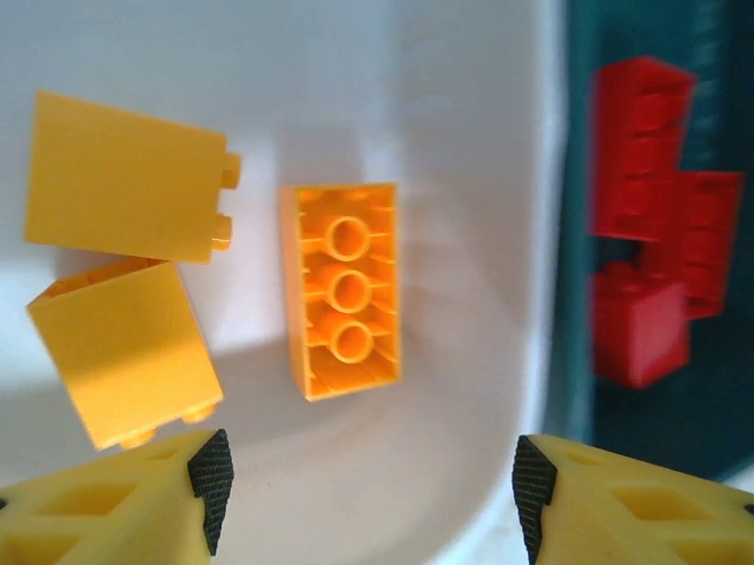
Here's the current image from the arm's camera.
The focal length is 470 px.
Prompt: distance left right from fingers to the white tray located at (448, 141)? Give it in m.
Response: 0.021 metres to the right

Prompt: What is the forward (approach-axis) distance from the jaw tips to the white tray located at (448, 141)? Give it in m.
Response: 0.069 metres

Prompt: In the wrist-mounted camera's picture, how far above or below the tool's aim does the white tray located at (448, 141) appear? Give it in m.
Response: 0.051 metres up

